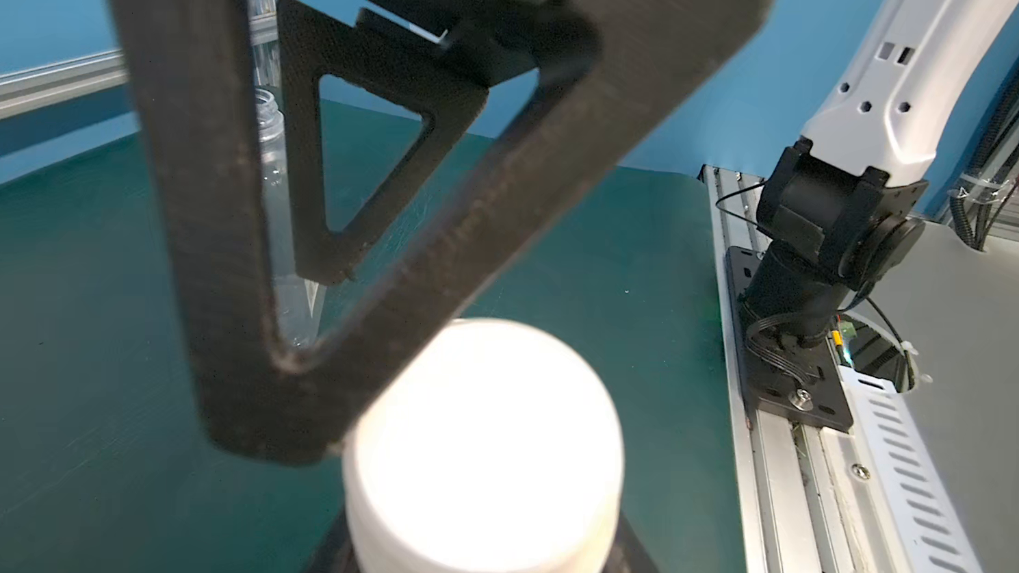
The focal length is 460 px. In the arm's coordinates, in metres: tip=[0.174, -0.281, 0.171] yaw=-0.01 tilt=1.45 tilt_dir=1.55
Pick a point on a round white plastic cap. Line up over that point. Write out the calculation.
Round white plastic cap: at (484, 452)
Spot straight below the gripper: (487, 500)
Gap right in the picture ≈ -0.004 m
Gap up in the picture ≈ -0.015 m (measured parallel to the ground, though from here the point appears above the landing spot)
Picture right, in the arm's axes = (cos(yaw), sin(yaw)) = (cos(-0.01), sin(-0.01)) = (1.000, -0.010)
Picture up, in the arm's axes = (-sin(yaw), cos(yaw)) = (0.010, 1.000)
Move = gap right * picture right + gap up * picture up = -0.004 * (1.000, -0.010) + (-0.015) * (0.010, 1.000) = (-0.004, -0.015) m
Target = tip + move = (0.174, -0.281) + (-0.004, -0.015) = (0.170, -0.296) m
Distance to move = sqrt((-0.004)^2 + (-0.015)^2) = 0.016 m
Already lined up (within 0.02 m)? 0.016 < 0.02, so yes
